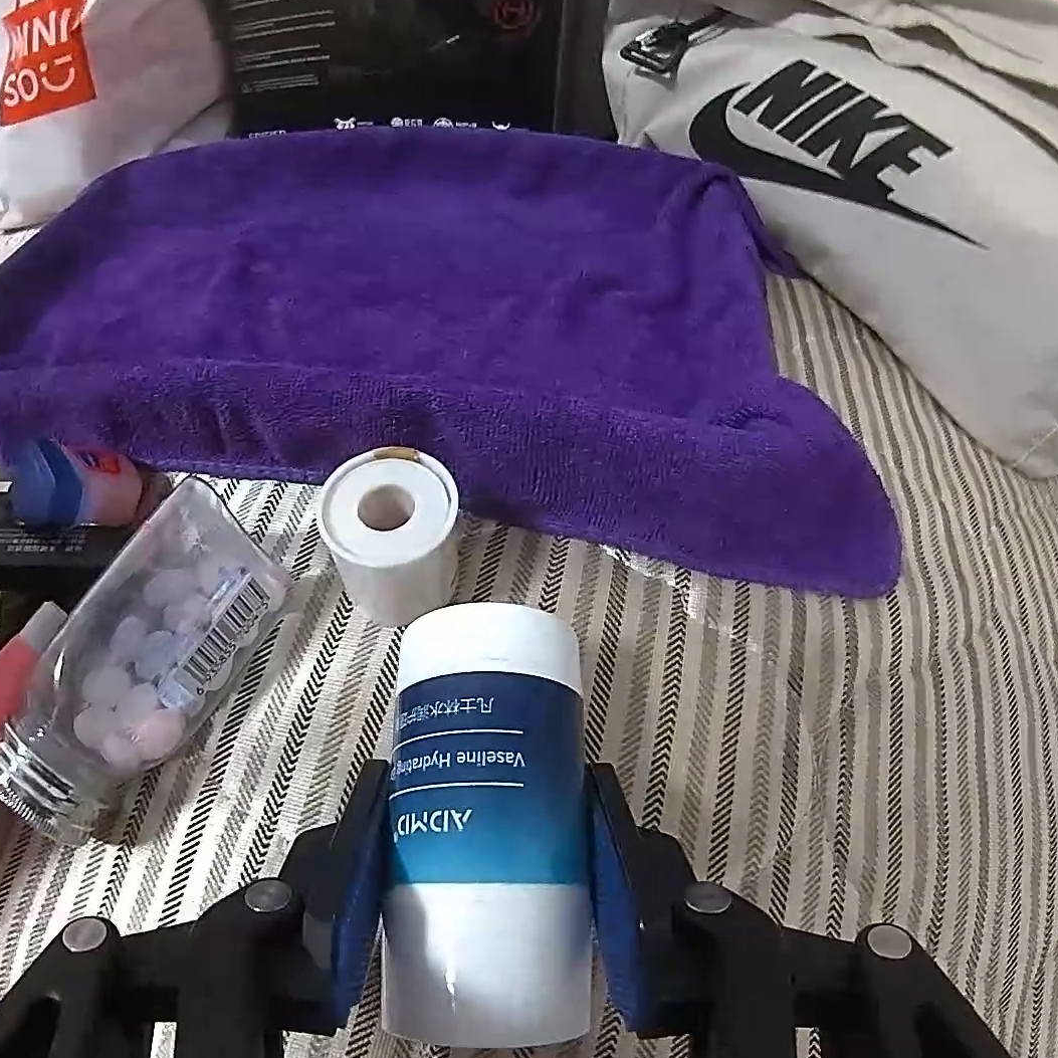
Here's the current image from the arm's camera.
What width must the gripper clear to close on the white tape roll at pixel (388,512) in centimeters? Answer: 2.7
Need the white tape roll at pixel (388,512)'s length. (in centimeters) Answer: 4.0
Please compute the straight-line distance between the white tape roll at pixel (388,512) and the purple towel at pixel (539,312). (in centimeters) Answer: 11.3
